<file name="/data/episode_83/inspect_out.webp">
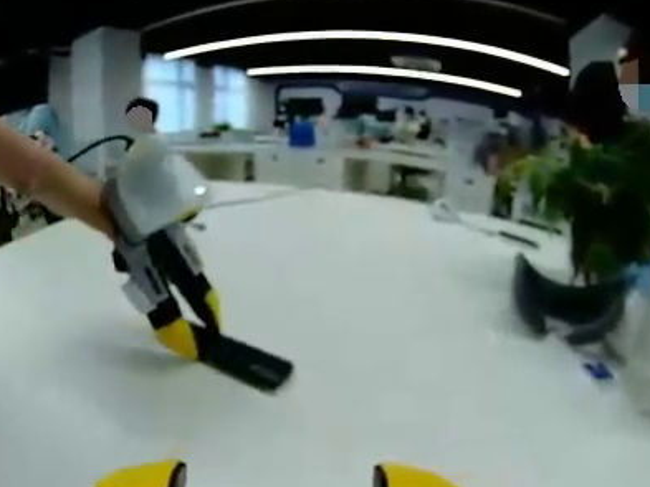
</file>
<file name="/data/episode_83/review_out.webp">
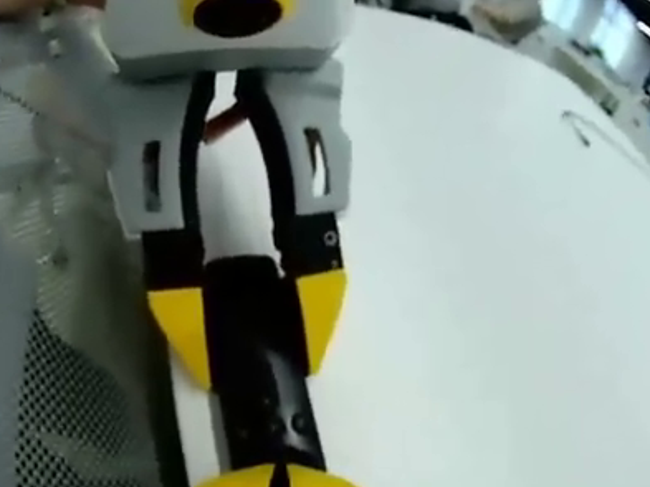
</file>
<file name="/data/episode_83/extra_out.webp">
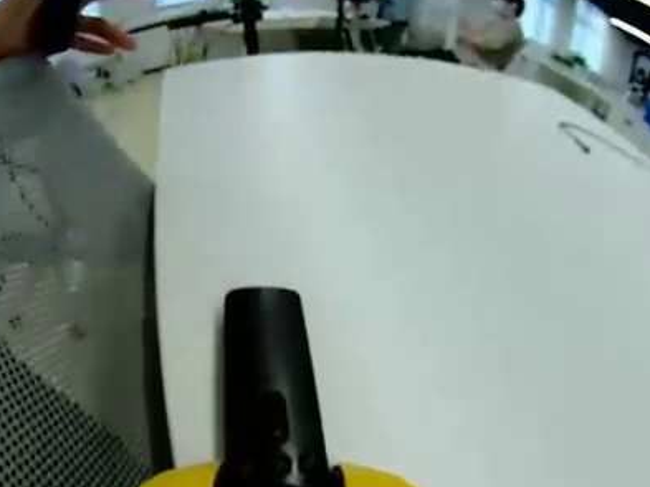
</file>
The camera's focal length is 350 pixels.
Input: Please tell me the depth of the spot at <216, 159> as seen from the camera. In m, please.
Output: Close to 0.288 metres.
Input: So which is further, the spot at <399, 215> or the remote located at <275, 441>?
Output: The spot at <399, 215>, it's more distant.
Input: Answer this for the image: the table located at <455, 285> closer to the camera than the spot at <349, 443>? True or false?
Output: false
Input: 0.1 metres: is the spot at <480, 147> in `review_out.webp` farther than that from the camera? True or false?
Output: true
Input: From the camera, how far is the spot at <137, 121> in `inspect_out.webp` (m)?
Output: The depth is 2.083 metres.
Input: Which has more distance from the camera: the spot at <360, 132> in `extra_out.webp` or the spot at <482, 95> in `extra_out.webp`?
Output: The spot at <482, 95> in `extra_out.webp` is the farther one.
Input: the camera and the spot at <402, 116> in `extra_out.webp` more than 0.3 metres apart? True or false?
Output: true
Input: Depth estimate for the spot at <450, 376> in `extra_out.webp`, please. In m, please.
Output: The camera is 0.151 metres from the spot at <450, 376> in `extra_out.webp`.
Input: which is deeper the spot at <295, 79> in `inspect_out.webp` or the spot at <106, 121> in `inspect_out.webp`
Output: The spot at <295, 79> in `inspect_out.webp` is farther.
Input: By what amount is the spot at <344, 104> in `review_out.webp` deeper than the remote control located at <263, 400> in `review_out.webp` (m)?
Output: The spot at <344, 104> in `review_out.webp` is farther by 0.188 metres.
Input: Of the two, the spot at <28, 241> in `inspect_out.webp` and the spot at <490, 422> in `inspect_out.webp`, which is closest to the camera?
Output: The spot at <490, 422> in `inspect_out.webp` is in front.
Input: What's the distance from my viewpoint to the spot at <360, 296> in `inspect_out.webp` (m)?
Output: About 0.466 metres from the camera.
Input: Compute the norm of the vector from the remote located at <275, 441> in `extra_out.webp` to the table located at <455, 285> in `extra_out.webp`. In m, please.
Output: They're about 0.140 metres apart.
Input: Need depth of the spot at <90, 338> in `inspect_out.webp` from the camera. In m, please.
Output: Looks like 0.320 metres.
